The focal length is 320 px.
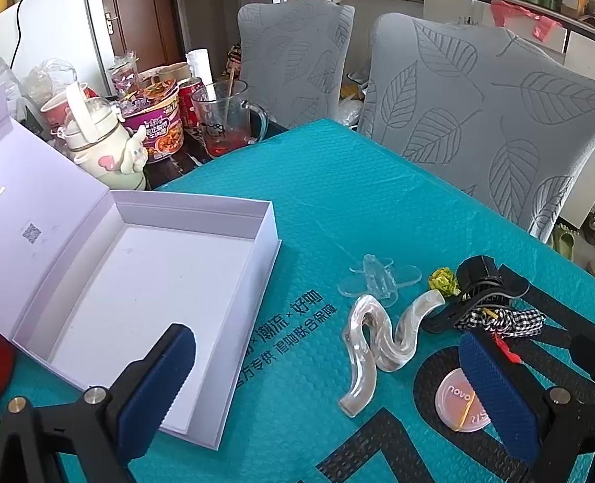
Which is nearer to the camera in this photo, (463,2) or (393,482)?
(393,482)

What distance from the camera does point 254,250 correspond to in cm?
26.9

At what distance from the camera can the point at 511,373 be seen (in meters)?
0.07

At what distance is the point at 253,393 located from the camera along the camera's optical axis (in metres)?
0.24

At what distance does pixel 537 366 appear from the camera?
0.21m

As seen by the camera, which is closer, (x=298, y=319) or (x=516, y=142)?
(x=298, y=319)

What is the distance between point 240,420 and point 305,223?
22.0 cm

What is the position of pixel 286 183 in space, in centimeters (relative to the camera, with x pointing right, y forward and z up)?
(-1.4, 40.6, 7.5)

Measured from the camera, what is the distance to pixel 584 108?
28.8 cm

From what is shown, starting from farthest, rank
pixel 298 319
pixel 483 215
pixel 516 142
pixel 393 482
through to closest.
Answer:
pixel 516 142
pixel 483 215
pixel 298 319
pixel 393 482

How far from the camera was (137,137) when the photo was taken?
389 millimetres

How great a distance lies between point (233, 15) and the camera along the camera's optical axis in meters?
2.29

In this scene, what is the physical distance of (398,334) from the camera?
0.23m

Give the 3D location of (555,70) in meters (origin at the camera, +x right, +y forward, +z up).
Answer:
(0.397, 0.324, 0.269)

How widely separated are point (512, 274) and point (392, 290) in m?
0.14

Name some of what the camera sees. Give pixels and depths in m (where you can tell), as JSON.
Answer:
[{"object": "clear plastic clip", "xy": [378, 280]}, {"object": "teal bubble mailer", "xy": [305, 204], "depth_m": 0.380}, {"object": "wavy pearly hair clip", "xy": [381, 340], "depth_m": 0.224}]

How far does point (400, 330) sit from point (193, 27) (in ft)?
12.35

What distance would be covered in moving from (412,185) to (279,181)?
17.0 cm
